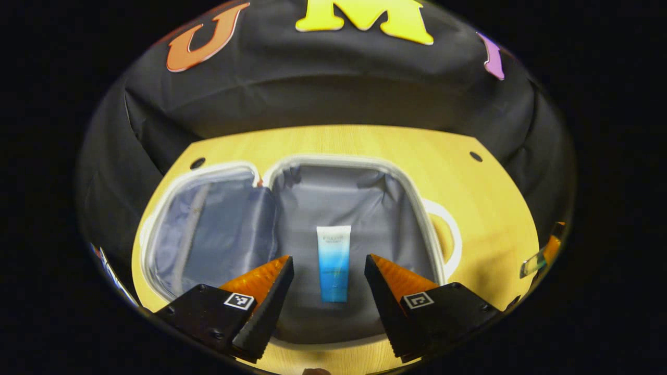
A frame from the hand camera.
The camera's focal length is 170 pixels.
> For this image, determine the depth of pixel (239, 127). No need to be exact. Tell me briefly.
Pixel (239, 127) has a depth from the camera of 38 cm.
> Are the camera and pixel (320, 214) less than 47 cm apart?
Yes
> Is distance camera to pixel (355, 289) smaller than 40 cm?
Yes
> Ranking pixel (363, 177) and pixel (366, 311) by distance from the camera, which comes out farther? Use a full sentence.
In terms of distance to the camera, between pixel (363, 177) and pixel (366, 311) the larger belongs to pixel (363, 177).
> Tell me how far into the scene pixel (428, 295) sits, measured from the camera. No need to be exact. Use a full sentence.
Seen from the camera, pixel (428, 295) lies at a depth of 6 cm.
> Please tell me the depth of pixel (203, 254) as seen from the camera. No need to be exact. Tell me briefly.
Pixel (203, 254) appears at a camera distance of 16 cm.
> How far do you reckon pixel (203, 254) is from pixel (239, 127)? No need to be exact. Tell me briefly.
Pixel (203, 254) and pixel (239, 127) sit about 38 cm from each other.
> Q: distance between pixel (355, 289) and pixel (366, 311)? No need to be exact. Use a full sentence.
A string stretched from pixel (355, 289) to pixel (366, 311) would measure 4 cm.
